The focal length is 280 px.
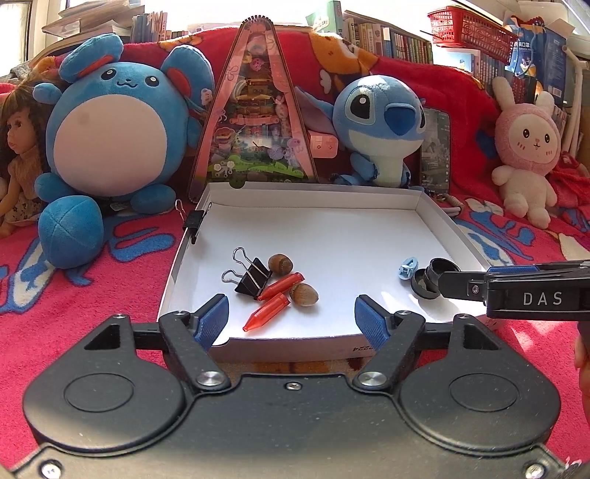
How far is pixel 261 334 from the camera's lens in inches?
7.65

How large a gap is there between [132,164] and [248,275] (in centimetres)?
19.4

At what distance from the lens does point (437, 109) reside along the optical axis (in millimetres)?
425

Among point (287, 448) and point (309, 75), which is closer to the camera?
point (287, 448)

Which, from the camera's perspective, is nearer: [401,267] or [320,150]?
[401,267]

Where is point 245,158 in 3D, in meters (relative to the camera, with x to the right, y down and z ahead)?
(-0.062, -0.096, 0.346)

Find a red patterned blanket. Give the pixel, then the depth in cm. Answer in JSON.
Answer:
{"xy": [92, 301], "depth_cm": 19.1}

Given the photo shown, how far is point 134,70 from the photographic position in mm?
250

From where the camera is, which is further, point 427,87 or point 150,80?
point 427,87

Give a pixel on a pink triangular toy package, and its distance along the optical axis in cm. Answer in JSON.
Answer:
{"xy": [254, 110], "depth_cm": 32.0}

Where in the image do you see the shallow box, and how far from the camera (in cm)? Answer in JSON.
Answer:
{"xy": [368, 235], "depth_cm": 31.6}

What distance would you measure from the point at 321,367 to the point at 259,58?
317 mm

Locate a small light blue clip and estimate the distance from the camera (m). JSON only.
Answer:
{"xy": [408, 266], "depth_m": 0.251}

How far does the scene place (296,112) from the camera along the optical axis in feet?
1.001

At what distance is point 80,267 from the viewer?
0.220 meters

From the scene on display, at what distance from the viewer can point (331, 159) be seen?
1.246 feet

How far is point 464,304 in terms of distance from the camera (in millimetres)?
232

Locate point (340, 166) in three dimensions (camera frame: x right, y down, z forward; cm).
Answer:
(6.8, -9.4, 38.5)

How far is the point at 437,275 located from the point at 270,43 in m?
0.295

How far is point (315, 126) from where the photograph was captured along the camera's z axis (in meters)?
0.376

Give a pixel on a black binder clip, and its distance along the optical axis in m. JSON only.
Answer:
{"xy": [251, 276], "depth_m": 0.222}

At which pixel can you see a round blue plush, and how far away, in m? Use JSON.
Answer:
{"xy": [122, 125], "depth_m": 0.246}

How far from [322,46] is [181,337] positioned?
444 mm
